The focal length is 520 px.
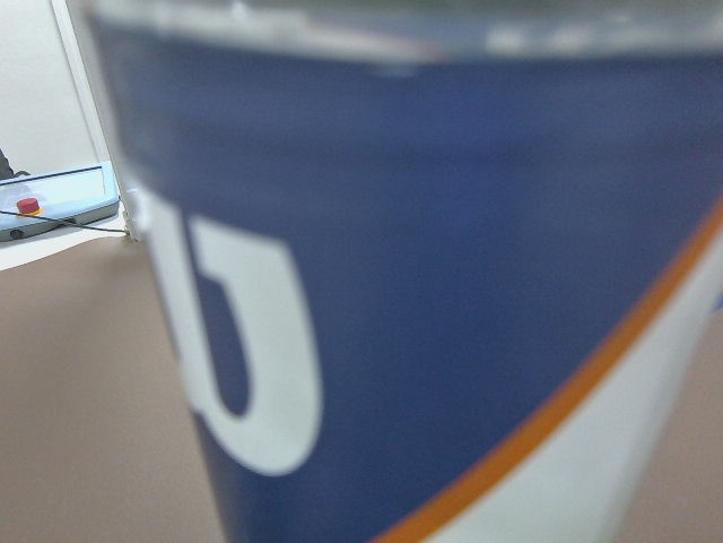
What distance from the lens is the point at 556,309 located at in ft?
0.53

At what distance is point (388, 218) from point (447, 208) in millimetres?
17

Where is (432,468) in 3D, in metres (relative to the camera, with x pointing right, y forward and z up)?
(0.020, 0.149, -0.055)

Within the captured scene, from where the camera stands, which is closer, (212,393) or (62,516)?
(212,393)

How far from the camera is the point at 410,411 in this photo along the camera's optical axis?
14.3 centimetres

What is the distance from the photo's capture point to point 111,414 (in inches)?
12.39

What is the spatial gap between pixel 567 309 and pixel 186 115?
13.3 cm

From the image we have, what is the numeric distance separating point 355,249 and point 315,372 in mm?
35

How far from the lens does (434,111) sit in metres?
0.14

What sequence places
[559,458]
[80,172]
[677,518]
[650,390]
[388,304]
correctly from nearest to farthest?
[388,304], [559,458], [650,390], [677,518], [80,172]

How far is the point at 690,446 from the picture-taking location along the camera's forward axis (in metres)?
0.27

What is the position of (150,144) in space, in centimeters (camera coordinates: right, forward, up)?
(-7.3, 18.2, 4.5)

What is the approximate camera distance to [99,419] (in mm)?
311

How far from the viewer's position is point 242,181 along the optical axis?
14.8 cm

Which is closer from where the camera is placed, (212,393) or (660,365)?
(212,393)

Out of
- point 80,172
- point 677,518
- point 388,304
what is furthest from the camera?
point 80,172

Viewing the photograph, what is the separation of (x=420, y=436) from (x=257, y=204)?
0.258 ft

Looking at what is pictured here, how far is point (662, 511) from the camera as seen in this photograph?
0.789 feet

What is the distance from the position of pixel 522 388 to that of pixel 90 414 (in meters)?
0.27

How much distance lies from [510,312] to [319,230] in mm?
59

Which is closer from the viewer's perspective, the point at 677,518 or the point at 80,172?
the point at 677,518

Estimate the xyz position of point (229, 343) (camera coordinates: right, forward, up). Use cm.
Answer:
(-4.0, 16.0, -2.1)

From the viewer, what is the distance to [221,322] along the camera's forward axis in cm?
16.1
